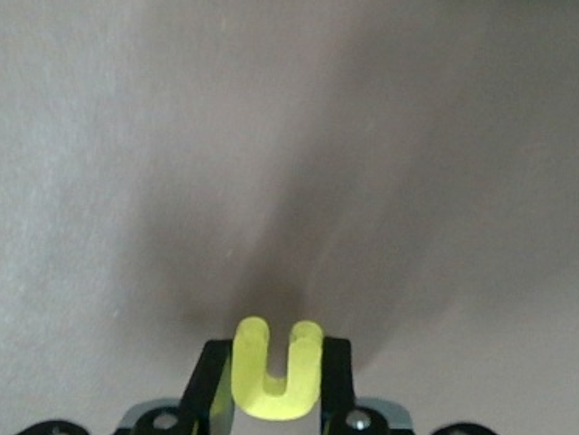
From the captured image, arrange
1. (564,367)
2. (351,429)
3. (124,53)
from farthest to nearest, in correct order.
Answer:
(564,367), (124,53), (351,429)

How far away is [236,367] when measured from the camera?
156 millimetres

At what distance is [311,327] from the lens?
0.165 meters

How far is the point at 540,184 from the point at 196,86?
9.8cm

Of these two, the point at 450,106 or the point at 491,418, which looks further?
the point at 491,418

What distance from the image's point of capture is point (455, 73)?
0.155 m

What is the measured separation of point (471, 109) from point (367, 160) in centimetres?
3.1

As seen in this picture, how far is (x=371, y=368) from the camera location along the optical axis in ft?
0.579

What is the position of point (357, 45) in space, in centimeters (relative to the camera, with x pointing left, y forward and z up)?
(-1.8, 15.2, 4.5)

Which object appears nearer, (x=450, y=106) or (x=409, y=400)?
(x=450, y=106)

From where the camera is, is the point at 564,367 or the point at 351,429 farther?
the point at 564,367

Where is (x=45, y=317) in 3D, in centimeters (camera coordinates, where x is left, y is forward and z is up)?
(6.6, 16.9, -2.7)

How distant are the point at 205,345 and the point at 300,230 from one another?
0.126 feet

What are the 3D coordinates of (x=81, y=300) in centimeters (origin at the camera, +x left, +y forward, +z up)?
(5.6, 16.8, -2.2)

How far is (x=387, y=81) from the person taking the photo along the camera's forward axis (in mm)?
155

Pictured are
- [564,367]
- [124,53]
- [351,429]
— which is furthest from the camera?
[564,367]

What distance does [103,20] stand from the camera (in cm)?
14.9

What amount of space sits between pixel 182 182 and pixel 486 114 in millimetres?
84

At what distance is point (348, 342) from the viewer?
158 millimetres

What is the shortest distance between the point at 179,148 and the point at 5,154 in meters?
0.044

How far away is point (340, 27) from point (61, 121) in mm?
76

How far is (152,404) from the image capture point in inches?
6.69

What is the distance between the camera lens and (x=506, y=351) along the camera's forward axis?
0.177 metres
